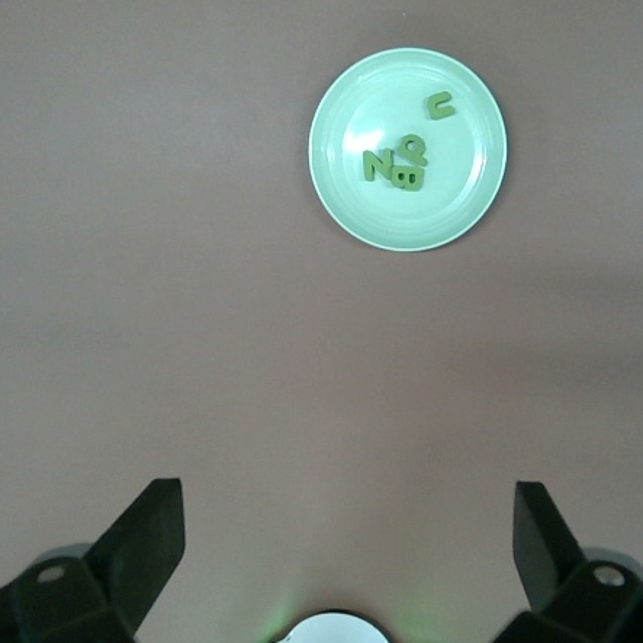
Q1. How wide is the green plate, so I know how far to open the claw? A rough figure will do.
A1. 199 millimetres

